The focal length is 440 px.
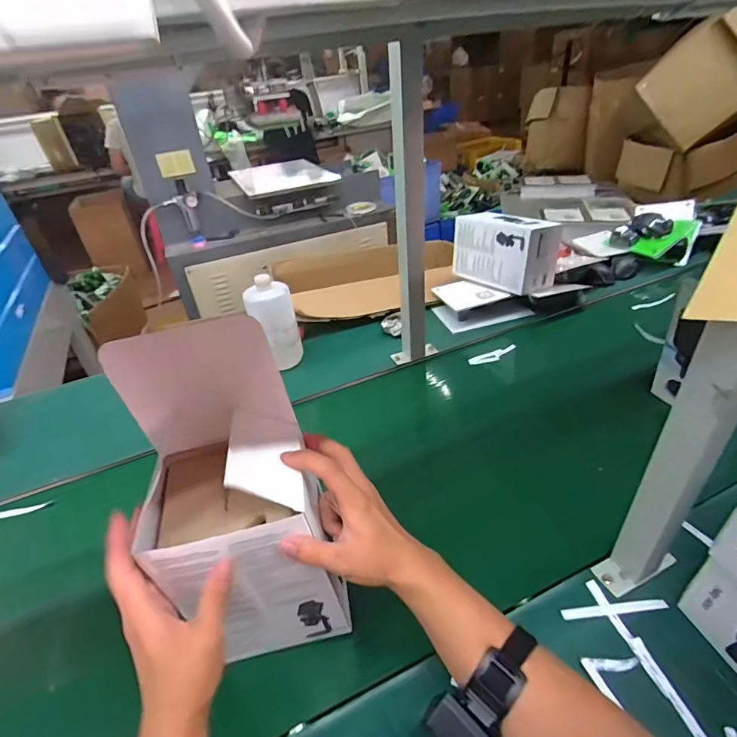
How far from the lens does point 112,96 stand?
1641 millimetres

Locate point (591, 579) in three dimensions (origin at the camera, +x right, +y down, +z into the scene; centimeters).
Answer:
(27.1, 25.5, 53.0)

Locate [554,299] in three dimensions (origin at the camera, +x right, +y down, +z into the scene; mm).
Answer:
(455, -169, 1073)

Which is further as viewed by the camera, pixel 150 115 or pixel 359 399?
pixel 150 115

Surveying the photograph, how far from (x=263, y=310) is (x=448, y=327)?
43.8 cm

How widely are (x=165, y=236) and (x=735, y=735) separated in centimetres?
228.3

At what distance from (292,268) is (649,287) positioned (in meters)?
1.179

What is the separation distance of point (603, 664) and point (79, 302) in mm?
2712

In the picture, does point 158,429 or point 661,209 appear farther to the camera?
point 661,209

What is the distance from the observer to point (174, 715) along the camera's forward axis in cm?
31.8

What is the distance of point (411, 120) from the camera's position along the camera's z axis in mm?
681

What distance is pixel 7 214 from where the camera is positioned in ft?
5.386

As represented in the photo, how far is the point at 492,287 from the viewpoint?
1.088 m

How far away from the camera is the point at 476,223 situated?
42.39 inches

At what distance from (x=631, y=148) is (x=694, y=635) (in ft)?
8.399

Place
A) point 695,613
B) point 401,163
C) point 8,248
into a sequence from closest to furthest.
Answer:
point 695,613, point 401,163, point 8,248

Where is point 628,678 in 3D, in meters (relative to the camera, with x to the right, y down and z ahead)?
(0.266, 0.317, 0.447)

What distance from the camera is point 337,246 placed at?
2.038 meters

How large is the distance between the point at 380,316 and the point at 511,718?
2.746ft

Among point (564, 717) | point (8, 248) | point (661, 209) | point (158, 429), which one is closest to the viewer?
point (564, 717)

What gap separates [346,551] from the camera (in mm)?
387

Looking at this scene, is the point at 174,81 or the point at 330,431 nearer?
the point at 330,431

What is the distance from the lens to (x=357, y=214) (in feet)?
6.823
